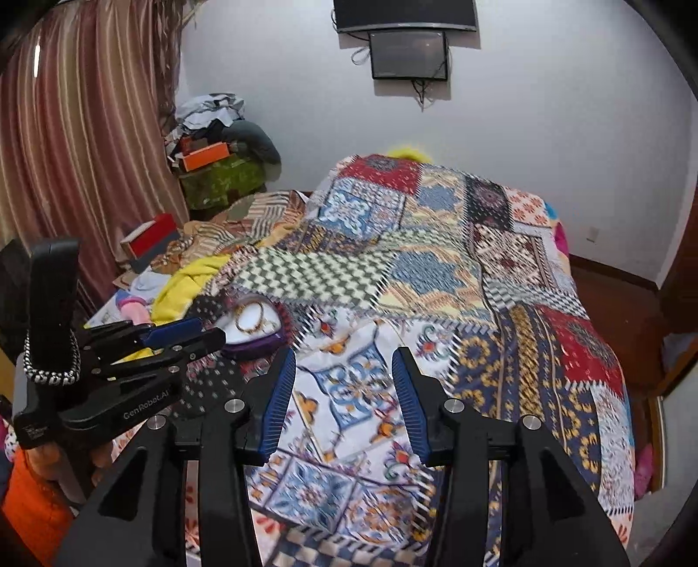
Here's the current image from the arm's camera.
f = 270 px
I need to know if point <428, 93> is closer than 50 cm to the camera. no
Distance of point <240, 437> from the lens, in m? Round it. ~0.06 m
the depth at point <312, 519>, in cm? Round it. ~17 cm
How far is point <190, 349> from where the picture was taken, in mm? ~164 mm
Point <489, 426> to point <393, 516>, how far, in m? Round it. ~0.19 m
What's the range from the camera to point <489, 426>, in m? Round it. ~0.07 m
